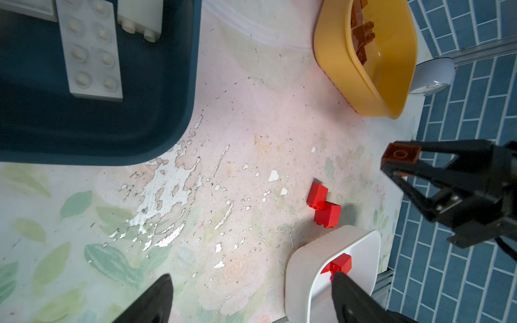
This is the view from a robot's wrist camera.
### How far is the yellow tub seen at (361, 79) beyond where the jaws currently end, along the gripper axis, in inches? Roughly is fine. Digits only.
9

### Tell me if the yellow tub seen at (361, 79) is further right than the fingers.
Yes.

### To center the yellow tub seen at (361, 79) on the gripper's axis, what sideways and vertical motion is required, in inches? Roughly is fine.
6 to the right, 3 up

